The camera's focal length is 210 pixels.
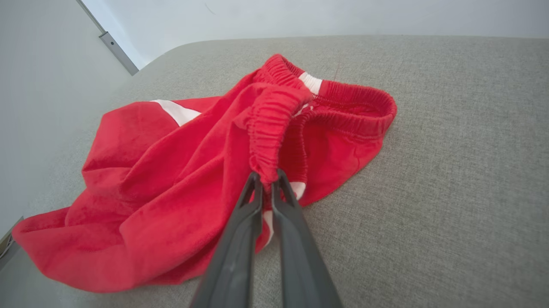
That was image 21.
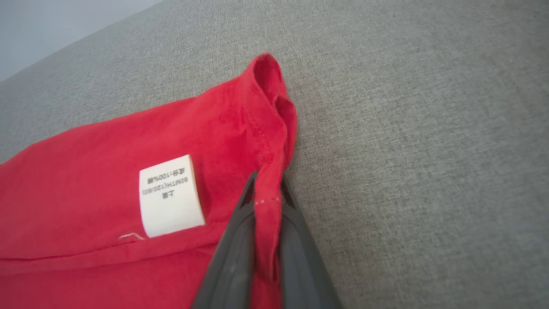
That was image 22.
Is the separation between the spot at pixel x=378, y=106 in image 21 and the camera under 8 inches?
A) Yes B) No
A)
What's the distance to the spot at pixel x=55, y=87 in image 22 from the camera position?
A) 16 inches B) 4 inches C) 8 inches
C)
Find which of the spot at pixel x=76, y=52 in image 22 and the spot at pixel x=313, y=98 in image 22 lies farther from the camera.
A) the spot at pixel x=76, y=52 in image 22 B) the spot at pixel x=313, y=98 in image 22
A)
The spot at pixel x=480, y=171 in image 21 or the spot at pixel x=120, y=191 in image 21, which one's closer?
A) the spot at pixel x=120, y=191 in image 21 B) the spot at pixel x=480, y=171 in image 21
B)
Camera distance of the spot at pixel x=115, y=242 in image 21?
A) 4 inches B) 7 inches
B)
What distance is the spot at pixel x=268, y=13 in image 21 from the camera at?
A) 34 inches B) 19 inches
B)
